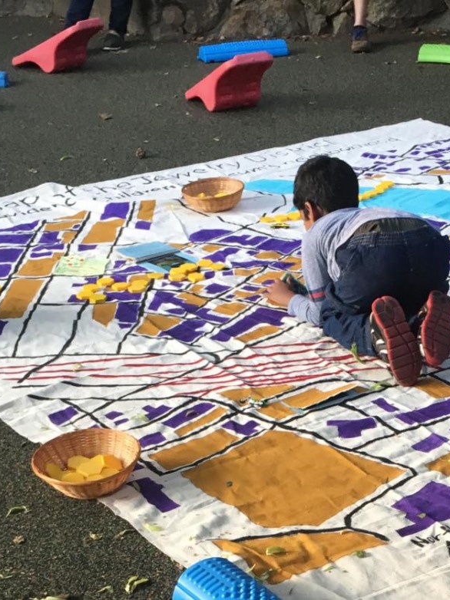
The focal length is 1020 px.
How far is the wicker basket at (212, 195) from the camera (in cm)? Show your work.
Opposite edges: (181, 195), (243, 189)
Actual size ≈ 24.3 cm
Apparent size = √((243 − 181)² + (195 − 189)²) = 62 px
Distance = focal length × actual size / apparent size = 1020 × 24.3 / 62 = 399.8 cm
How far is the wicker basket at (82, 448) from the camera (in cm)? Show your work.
Opposite edges: (30, 459), (138, 459)
Actual size ≈ 24.1 cm
Apparent size = 138 − 30 = 108 px
Distance = focal length × actual size / apparent size = 1020 × 24.1 / 108 = 227.6 cm
